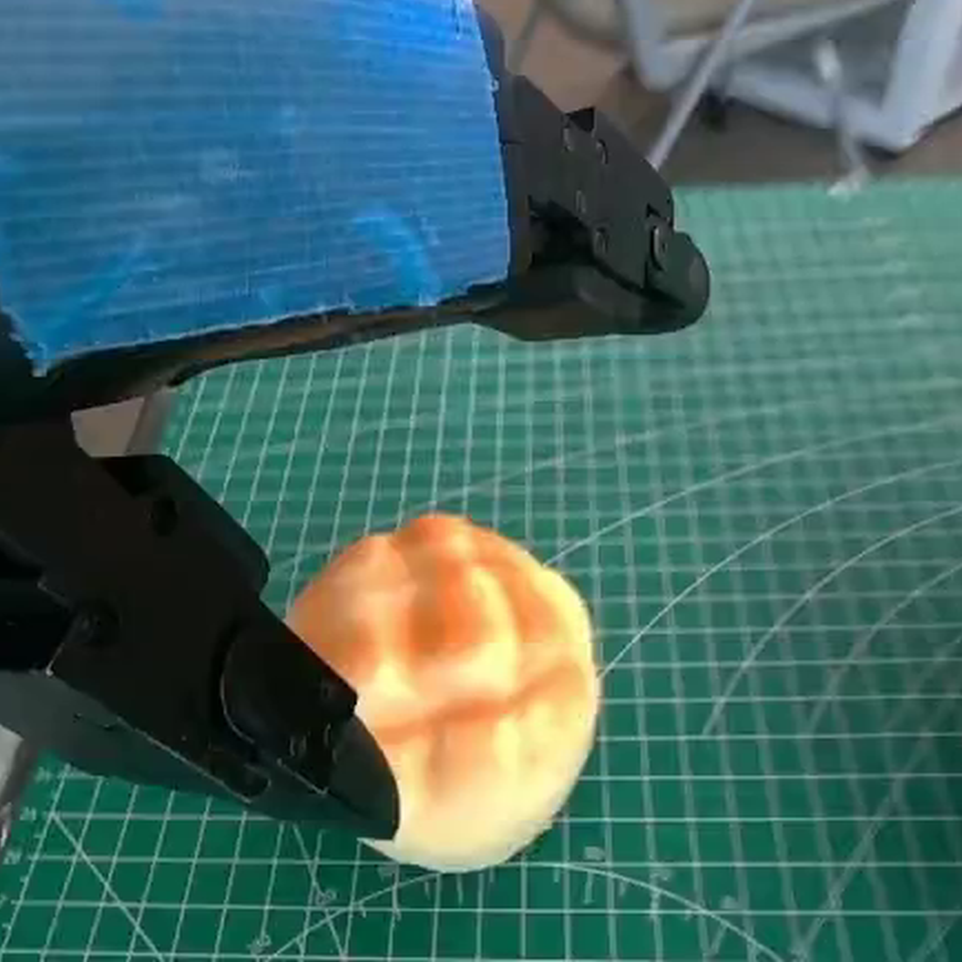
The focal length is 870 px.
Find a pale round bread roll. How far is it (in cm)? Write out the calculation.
Position in the image: (459, 641)
Edge pixels: (404, 528), (524, 846)
Span in the image = sqrt((524 - 404)^2 + (846 - 528)^2) = 340 px
Physical span ≈ 7.5 cm
Distance = focal length * physical span / span in the image = 870 * 7.5 / 340 = 19.2 cm
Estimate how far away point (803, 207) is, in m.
0.36
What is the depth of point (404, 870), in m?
0.20
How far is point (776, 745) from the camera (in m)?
0.21
